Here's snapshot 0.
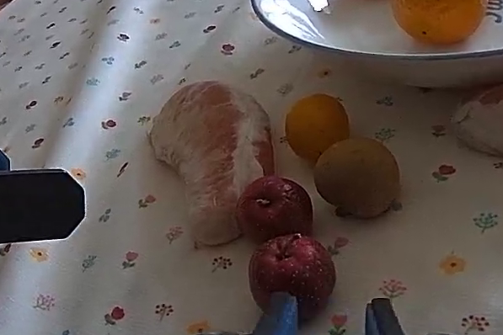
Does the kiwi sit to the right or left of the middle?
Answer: right
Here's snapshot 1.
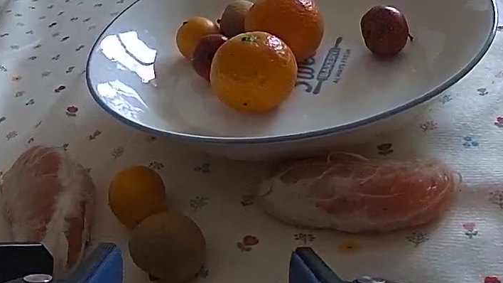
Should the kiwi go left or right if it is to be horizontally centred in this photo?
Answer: right
